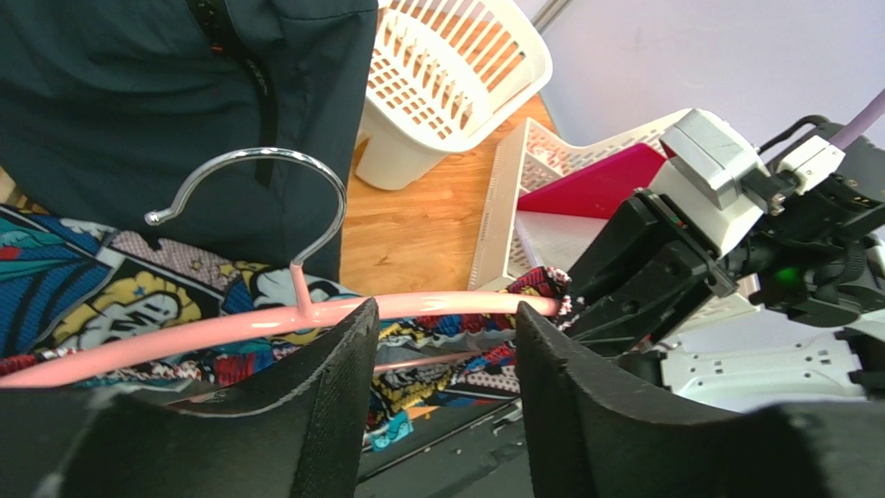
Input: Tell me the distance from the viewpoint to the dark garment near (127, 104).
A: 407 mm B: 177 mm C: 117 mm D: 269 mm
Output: D
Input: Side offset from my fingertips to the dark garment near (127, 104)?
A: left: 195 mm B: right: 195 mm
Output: A
